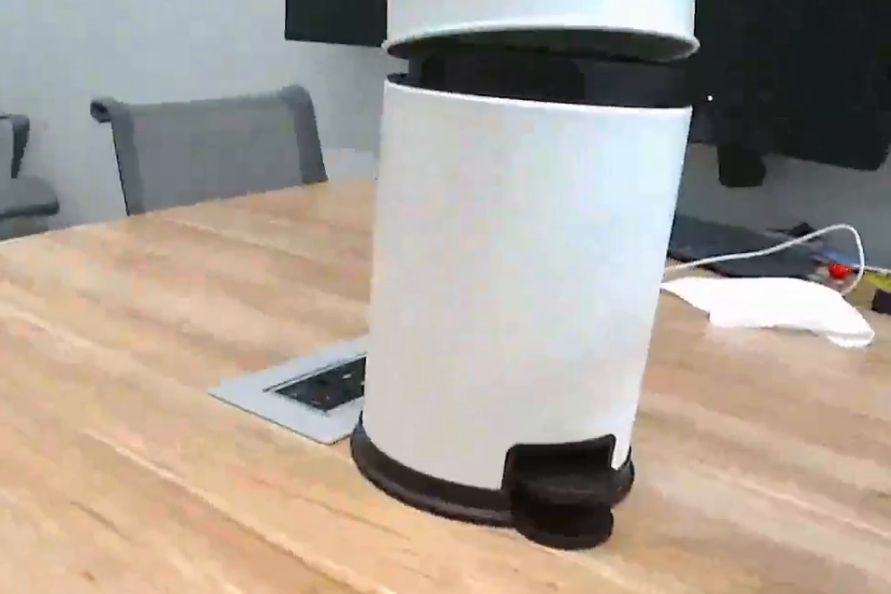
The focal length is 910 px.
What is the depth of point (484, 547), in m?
0.497
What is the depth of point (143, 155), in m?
1.244
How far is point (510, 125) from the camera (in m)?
0.433
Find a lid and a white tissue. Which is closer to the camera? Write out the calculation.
Lid: pixel (559, 4), depth ≈ 40.7 cm
White tissue: pixel (734, 300), depth ≈ 91.3 cm
Depths: 40.7 < 91.3
Answer: lid
